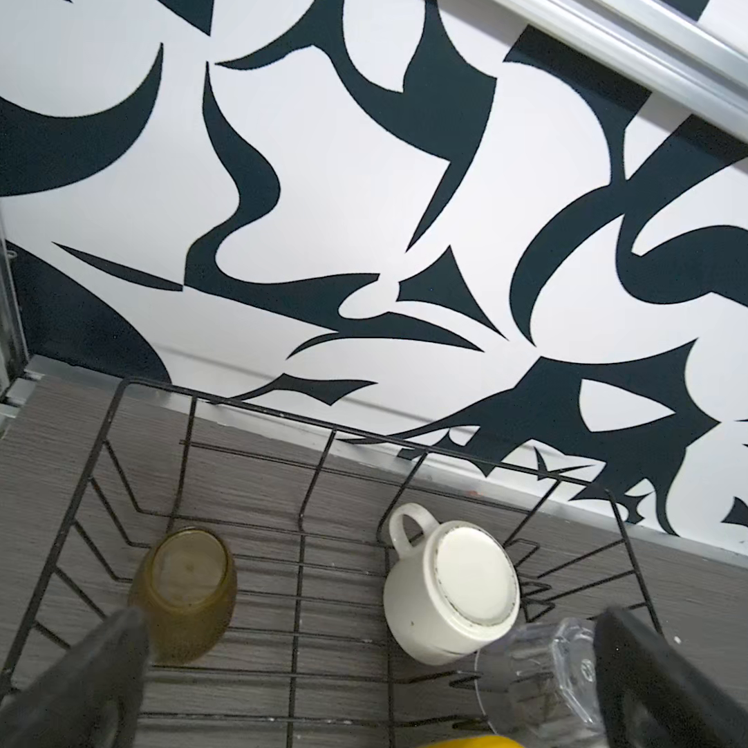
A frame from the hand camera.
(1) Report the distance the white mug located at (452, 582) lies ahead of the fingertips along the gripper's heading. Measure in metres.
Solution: Around 0.175 metres to go.
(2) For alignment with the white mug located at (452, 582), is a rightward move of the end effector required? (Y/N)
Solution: Y
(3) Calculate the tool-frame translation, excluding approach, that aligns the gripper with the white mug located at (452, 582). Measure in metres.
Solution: It's 0.066 metres right and 0.190 metres down in the gripper's frame.
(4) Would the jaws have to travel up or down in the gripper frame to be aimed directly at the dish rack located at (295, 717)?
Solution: In the gripper's frame, the vertical direction toward the dish rack located at (295, 717) is down.
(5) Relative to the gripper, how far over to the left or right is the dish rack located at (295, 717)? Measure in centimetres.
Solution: About 4.9 centimetres left, I think.
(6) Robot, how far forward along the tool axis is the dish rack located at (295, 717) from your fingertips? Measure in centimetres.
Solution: It's 13.7 centimetres.
